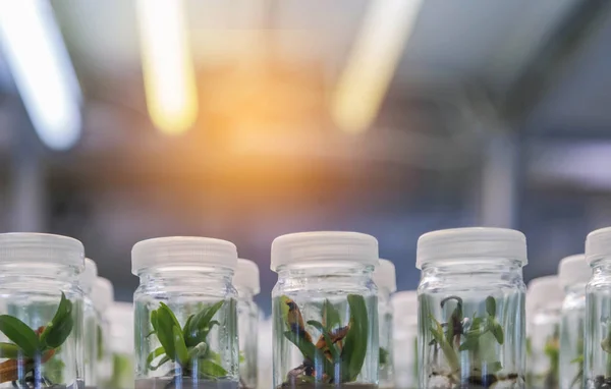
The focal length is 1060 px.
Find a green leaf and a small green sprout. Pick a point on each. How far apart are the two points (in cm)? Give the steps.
Green leaf: at (355, 339), depth: about 60.0 cm
Small green sprout: at (328, 342), depth: about 59.6 cm
Offset in the image plane: about 1.6 cm
Depth offset = 60.0 - 59.6 = 0.4 cm
Total distance = sqrt(offset in the image plane^2 + depth offset^2) = sqrt(1.6^2 + 0.4^2) = 1.6 cm
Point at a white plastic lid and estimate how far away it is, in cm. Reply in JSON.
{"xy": [470, 245], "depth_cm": 58.9}
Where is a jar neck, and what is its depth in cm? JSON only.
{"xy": [475, 268], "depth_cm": 60.5}
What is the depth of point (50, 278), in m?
0.600
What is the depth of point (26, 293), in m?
0.597
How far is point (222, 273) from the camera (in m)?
0.620
